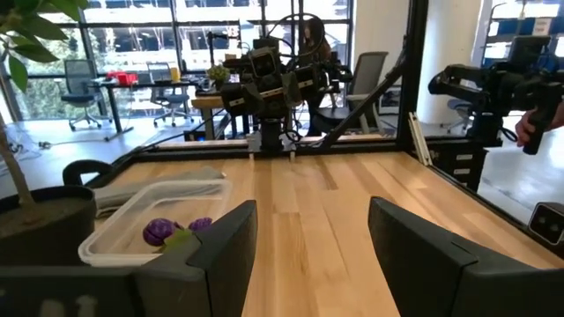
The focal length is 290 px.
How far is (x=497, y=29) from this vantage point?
415.5 centimetres

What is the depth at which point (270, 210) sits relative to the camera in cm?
49.4

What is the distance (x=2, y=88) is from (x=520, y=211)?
6384 mm

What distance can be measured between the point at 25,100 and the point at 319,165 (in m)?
5.69

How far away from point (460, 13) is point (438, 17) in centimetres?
28.8

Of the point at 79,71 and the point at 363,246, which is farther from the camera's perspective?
the point at 79,71

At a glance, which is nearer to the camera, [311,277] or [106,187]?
[311,277]

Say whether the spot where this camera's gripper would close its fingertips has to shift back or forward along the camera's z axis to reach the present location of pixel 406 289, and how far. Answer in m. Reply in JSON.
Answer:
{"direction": "back", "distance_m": 0.031}

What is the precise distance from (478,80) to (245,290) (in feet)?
3.05

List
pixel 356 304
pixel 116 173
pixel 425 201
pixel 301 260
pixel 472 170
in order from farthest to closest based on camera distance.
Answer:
pixel 472 170 > pixel 116 173 > pixel 425 201 > pixel 301 260 > pixel 356 304

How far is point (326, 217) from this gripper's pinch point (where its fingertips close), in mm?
373

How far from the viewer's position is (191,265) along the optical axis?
5.9 cm

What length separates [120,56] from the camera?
436.0cm

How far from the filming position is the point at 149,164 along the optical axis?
29.01 inches

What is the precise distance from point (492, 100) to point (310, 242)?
26.93 inches

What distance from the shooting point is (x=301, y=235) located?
0.42 metres

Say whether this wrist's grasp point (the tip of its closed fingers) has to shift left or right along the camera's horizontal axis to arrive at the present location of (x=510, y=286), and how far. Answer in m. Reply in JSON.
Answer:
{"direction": "right", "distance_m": 0.026}

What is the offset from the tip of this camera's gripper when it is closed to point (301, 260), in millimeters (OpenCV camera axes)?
(12, 110, 262)

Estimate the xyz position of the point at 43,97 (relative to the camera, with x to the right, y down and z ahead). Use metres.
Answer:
(-3.812, -1.011, 4.459)

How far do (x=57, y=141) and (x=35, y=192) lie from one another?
4.79m

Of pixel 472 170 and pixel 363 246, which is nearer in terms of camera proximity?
pixel 363 246

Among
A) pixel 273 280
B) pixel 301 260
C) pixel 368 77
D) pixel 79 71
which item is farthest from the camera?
pixel 79 71

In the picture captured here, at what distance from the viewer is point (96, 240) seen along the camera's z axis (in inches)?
10.98

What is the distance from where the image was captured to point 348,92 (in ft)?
8.83

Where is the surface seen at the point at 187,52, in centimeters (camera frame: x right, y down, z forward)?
(-153.6, -171.4, 446.8)

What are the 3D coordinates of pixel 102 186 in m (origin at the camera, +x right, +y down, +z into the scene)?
(-0.388, 0.053, 0.602)

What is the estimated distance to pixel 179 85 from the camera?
398.8 centimetres
